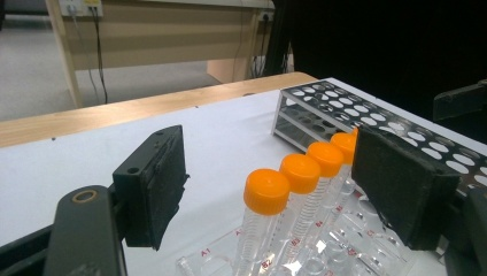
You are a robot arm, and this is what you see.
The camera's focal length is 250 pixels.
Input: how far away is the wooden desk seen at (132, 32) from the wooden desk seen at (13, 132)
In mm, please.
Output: 1217
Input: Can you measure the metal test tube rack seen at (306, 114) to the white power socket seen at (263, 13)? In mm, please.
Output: 1638
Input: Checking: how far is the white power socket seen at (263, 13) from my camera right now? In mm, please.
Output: 1732
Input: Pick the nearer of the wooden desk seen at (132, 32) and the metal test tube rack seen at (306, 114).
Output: metal test tube rack
